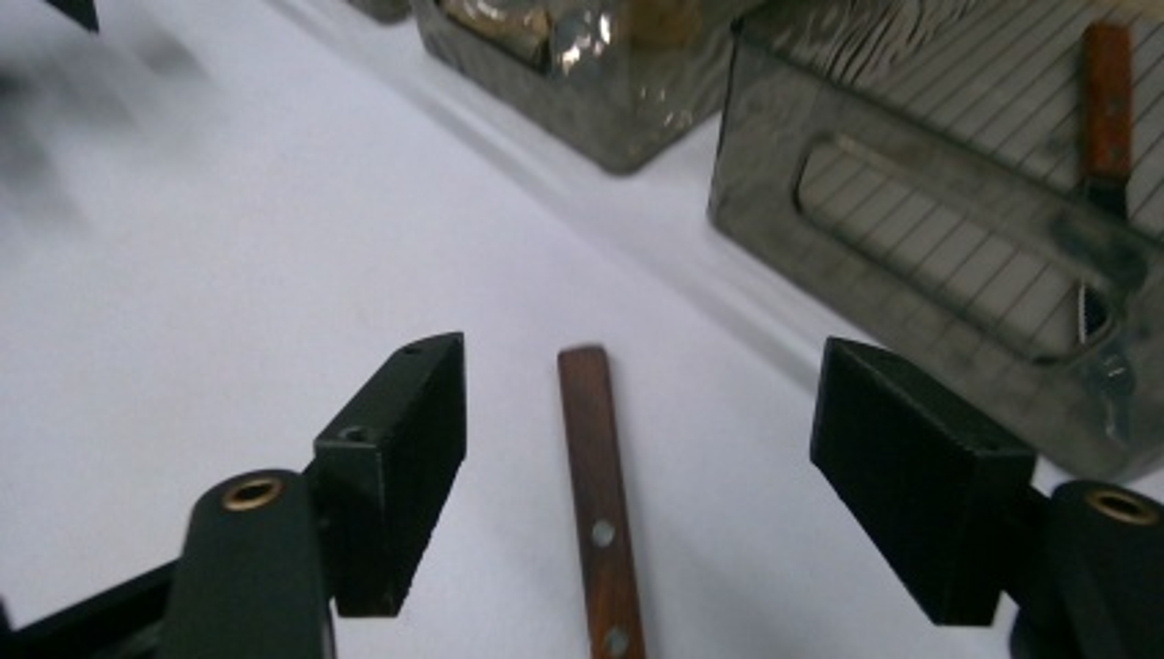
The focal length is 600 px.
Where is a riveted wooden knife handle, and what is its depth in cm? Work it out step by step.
Position in the image: (583, 372)
Endpoints: (574, 507), (623, 501)
Size in pixels = sqrt((623 - 574)^2 + (507 - 501)^2) = 49 px
Real size ≈ 1.4 cm
Depth = focal length * real size / size in pixels = 600 * 1.4 / 49 = 17.1 cm
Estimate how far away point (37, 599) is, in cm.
17.1
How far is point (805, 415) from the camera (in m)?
0.18
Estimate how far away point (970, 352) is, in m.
0.17
